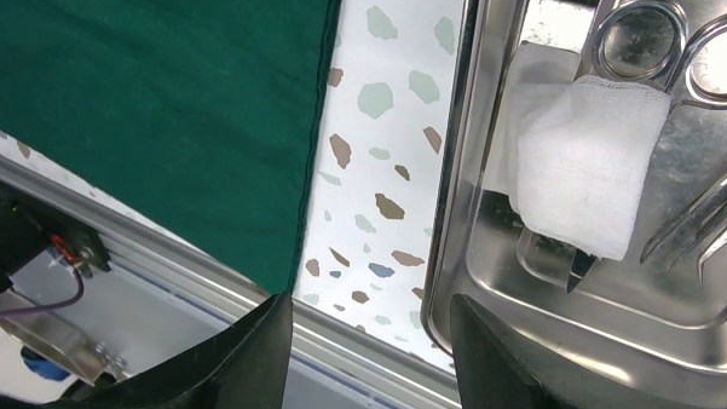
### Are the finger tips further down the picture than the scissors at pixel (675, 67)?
yes

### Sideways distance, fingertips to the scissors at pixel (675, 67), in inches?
right by 3.8 in

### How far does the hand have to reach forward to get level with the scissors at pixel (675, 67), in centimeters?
approximately 5.8 cm

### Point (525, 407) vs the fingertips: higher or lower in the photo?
lower

